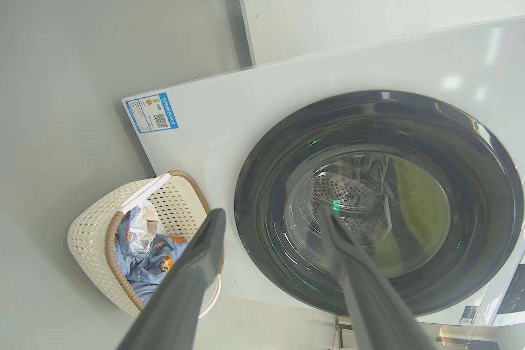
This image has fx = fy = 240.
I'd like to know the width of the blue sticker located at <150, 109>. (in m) 0.064 m
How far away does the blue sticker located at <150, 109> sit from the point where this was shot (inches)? 18.2 in
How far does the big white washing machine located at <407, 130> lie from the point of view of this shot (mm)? 351 mm
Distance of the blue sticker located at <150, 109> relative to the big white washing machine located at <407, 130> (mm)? 454 mm
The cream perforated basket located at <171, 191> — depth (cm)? 50.1 cm
